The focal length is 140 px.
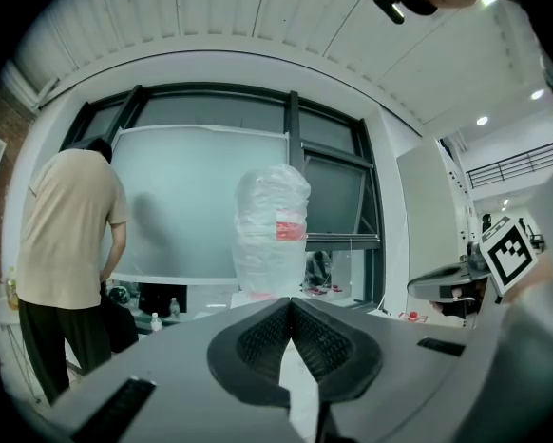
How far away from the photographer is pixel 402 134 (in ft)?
4.050

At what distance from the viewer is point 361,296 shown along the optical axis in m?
1.315

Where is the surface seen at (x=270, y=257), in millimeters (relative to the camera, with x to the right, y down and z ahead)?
(-19, 104, 412)

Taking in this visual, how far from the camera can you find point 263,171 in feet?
1.464

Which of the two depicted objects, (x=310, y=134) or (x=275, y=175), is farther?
(x=310, y=134)

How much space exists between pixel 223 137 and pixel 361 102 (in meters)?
1.556

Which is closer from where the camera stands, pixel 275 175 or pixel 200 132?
pixel 275 175

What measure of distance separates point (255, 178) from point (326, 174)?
101.5 cm

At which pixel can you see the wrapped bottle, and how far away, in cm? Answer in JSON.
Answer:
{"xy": [272, 223], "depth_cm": 42.6}

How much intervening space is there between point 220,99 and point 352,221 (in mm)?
1846

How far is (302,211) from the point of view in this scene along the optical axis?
0.481 m

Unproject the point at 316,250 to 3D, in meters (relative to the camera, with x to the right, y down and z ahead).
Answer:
(0.306, 0.221, 1.048)

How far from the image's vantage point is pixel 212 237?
3.166 ft

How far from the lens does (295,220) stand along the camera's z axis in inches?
18.11

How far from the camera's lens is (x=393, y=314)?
3.026ft

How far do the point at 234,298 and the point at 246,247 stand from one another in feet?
0.844

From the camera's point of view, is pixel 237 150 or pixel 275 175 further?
pixel 237 150

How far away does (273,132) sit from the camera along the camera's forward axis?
47.35 inches
